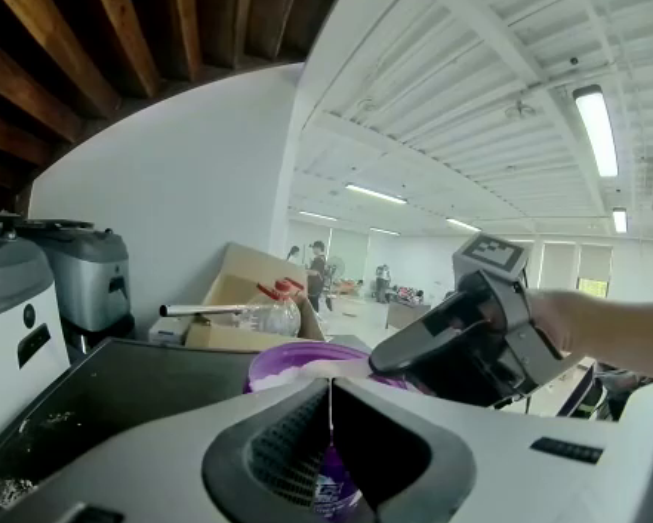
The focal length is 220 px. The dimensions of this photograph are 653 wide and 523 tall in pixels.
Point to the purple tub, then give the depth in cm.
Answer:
(288, 368), 27.1 cm

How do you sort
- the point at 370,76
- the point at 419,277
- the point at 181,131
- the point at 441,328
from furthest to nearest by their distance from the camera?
the point at 419,277 → the point at 370,76 → the point at 181,131 → the point at 441,328

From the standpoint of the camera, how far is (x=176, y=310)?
596mm

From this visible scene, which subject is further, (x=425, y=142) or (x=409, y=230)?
(x=409, y=230)

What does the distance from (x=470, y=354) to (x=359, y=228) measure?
5.366 metres

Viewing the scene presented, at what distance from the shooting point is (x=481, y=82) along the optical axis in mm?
1231

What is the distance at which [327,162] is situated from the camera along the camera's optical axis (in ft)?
10.988

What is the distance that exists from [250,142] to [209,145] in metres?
0.267

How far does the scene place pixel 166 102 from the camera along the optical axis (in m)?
1.048

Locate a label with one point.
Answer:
[335,495]

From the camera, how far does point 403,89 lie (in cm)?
159.8

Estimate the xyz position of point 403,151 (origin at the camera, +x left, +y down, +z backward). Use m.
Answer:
(-0.942, -1.355, -2.524)

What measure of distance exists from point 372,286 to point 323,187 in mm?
2680

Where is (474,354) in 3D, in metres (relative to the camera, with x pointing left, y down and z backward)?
(-0.127, 0.079, -0.161)

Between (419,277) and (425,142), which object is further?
(419,277)

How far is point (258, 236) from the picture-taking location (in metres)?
1.454

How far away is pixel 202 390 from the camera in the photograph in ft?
1.147

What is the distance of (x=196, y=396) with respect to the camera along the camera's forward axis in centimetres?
32.9

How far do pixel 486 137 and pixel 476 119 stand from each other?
1.106 feet
